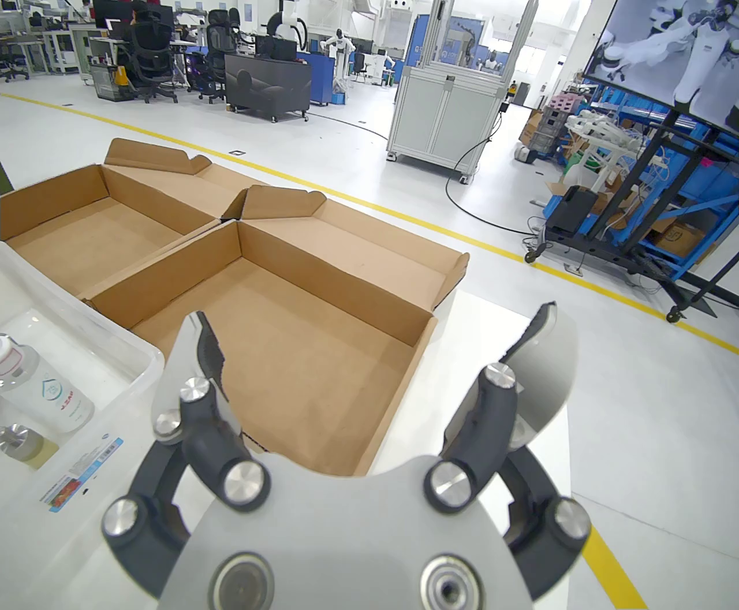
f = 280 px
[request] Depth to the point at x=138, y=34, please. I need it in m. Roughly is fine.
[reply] 2.65 m.
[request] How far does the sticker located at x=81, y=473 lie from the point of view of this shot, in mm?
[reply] 179 mm.
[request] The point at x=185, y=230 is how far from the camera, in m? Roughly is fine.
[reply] 0.47 m.
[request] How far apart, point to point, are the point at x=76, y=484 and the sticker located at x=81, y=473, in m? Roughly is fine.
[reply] 0.01 m.
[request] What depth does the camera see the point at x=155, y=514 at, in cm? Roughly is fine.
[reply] 6 cm.
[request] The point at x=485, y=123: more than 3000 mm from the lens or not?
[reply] No.
